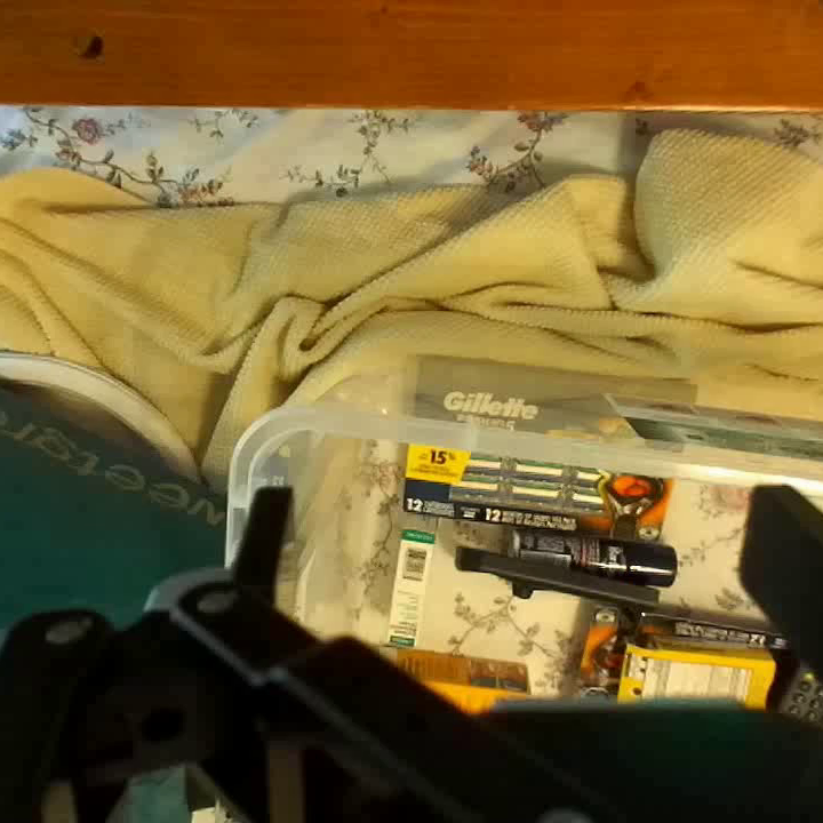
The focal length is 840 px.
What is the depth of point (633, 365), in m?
0.57
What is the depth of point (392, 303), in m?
0.59
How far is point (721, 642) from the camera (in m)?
0.67
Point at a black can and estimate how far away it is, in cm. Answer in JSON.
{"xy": [632, 561], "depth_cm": 65.2}
